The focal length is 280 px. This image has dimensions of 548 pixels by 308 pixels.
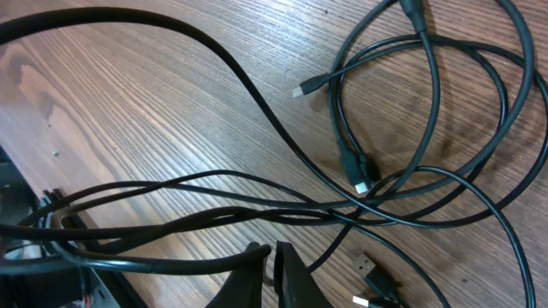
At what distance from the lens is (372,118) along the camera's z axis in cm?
19.3

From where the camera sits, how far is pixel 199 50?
10.55 inches

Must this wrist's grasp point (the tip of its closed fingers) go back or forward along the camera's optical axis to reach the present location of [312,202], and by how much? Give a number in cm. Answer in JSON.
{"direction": "forward", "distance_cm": 12.0}

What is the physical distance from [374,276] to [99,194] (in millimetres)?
358

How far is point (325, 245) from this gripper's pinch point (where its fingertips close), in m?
0.133

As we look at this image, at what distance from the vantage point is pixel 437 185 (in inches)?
6.33

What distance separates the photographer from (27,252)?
0.394 m

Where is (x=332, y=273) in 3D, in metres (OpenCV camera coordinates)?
(0.047, 0.093, 0.214)

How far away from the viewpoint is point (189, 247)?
0.293 metres

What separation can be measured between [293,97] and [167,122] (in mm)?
150

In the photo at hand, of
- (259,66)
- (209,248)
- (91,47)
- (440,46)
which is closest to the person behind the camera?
(440,46)

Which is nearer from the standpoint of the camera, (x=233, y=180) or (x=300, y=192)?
(x=300, y=192)

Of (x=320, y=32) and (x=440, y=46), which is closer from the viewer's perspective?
(x=440, y=46)

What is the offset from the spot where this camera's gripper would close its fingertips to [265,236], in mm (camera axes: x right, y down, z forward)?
(-5, 38, 148)

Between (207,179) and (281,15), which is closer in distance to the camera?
(281,15)

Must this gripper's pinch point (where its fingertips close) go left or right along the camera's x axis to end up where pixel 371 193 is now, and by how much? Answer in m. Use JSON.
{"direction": "right", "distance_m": 0.069}

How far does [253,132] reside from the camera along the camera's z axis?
0.795 feet

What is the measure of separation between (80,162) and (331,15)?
38.9 centimetres

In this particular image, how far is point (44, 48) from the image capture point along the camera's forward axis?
0.429 m

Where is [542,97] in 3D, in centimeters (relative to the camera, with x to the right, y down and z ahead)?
(14.6, -3.0, 14.8)

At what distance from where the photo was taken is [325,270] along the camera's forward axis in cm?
21.7

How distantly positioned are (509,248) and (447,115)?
0.277 ft

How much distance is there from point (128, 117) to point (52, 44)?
216 mm

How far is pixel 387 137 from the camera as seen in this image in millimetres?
188

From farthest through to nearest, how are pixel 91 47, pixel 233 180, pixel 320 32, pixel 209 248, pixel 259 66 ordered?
pixel 91 47, pixel 209 248, pixel 233 180, pixel 259 66, pixel 320 32

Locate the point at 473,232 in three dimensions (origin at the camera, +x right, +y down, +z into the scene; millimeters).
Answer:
(123, 48, 167)

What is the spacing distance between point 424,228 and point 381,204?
0.032 m
